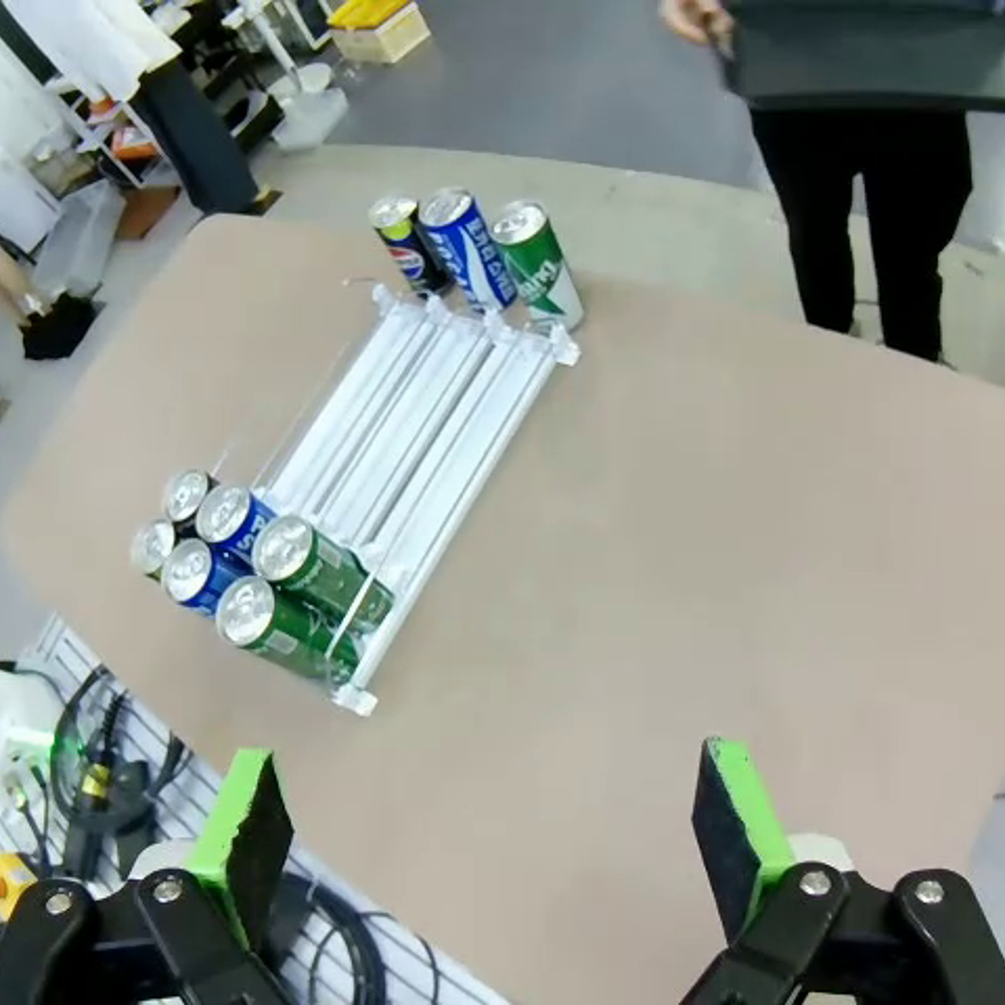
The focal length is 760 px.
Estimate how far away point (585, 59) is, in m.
2.392
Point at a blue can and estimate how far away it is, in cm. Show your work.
Pixel: (229, 522)
Endpoints: (217, 550), (248, 492)
Apparent size = sqrt((248 - 217)^2 + (550 - 492)^2) = 66 px
Real size ≈ 5.0 cm
Distance from the camera = focal length * real size / apparent size = 760 * 5.0 / 66 = 57.6 cm
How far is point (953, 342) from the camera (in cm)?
150.4
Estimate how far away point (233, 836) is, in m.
0.106
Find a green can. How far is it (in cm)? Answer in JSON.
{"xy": [294, 555], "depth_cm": 52.8}
